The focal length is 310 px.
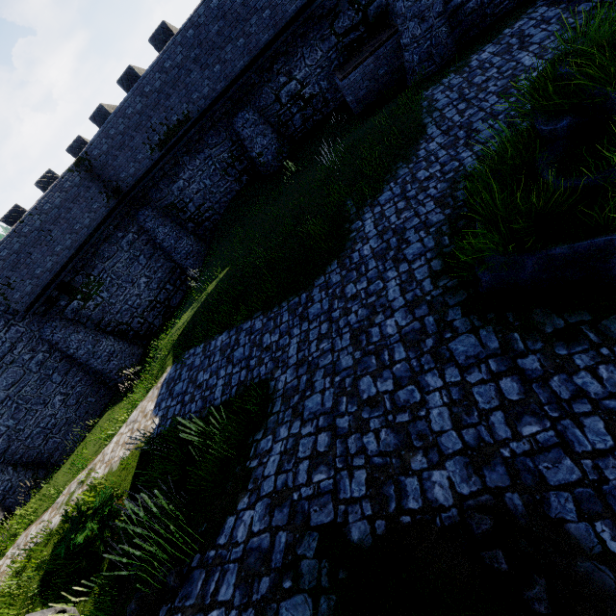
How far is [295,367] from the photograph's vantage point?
23.0 ft

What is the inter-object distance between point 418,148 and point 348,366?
7.28m

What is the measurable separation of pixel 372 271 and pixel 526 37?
8756 millimetres

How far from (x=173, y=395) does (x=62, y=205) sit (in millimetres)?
13555

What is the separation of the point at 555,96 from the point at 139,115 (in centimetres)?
1720

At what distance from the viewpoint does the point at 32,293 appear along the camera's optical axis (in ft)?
53.4

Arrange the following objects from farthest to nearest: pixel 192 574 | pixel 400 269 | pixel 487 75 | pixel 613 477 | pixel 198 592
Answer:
pixel 487 75 > pixel 400 269 > pixel 192 574 > pixel 198 592 > pixel 613 477

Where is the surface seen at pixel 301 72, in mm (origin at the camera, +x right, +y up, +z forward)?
(-301, 11336, 14836)

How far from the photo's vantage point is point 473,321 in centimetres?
488

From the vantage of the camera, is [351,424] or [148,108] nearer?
[351,424]

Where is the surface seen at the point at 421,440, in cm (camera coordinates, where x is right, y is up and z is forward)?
(156, -182, 425)

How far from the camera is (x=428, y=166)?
843 cm

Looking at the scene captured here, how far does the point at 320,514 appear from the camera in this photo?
4.10 metres

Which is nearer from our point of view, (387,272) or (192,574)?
(192,574)

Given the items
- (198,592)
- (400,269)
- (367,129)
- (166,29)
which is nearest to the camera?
(198,592)

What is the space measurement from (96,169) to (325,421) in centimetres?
1905

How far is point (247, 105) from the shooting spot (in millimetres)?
15625

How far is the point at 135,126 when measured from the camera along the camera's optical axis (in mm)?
15469

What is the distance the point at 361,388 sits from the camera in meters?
5.31

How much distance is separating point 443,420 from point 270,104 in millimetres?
16899

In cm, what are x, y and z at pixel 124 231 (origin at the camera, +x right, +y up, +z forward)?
(-1104, 461, 1855)

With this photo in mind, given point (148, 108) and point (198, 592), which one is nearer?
point (198, 592)

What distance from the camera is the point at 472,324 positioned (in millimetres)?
4863
